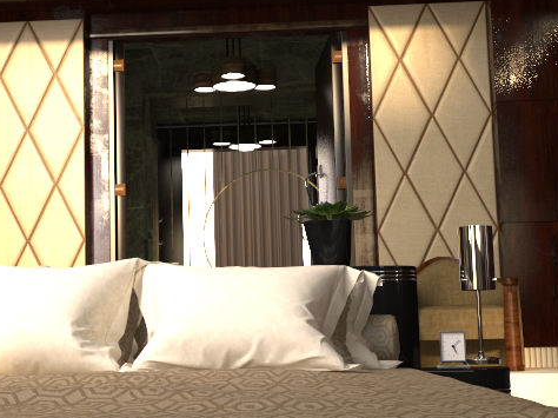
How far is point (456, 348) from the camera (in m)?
2.793
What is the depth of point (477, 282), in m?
2.889
